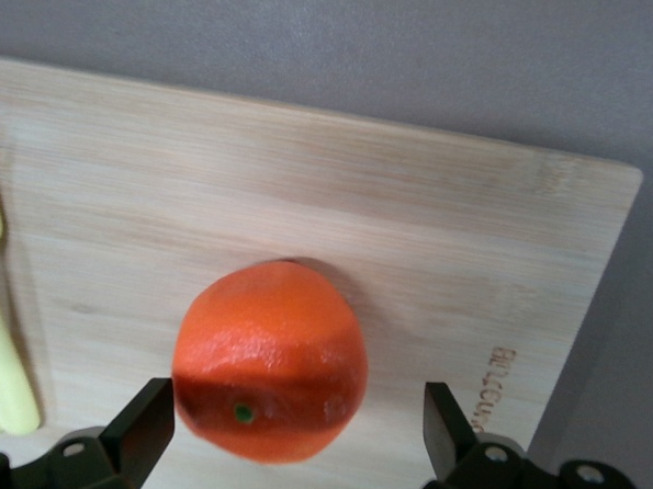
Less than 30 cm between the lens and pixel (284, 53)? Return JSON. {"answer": true}
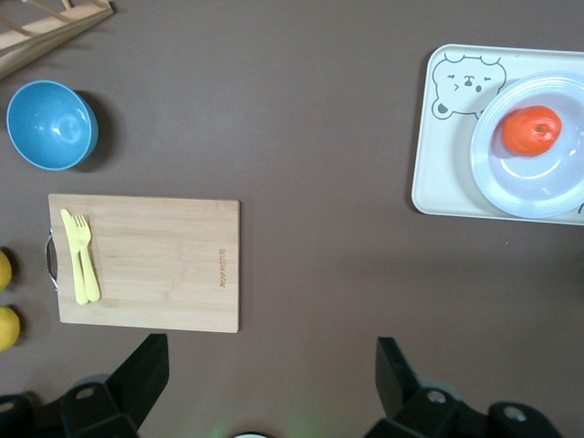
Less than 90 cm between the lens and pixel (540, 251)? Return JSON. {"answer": true}
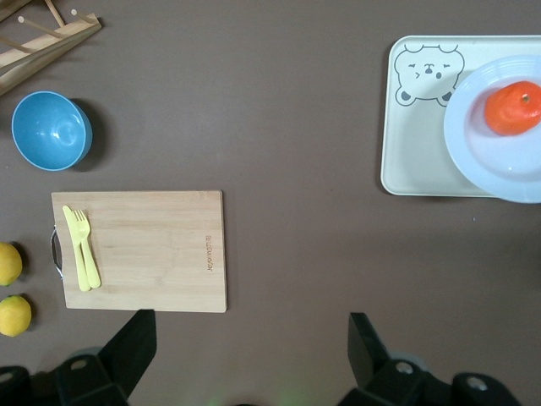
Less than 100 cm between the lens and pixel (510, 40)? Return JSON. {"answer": true}
